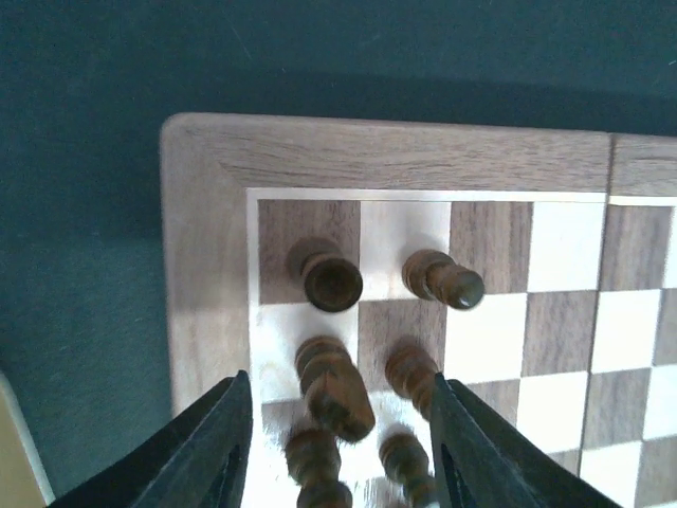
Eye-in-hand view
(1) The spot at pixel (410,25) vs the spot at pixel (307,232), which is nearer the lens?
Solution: the spot at pixel (307,232)
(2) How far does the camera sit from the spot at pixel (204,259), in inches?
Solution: approximately 4.6 inches
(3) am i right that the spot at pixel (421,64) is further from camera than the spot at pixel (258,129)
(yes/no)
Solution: yes
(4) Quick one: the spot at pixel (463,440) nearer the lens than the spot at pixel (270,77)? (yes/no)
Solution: yes
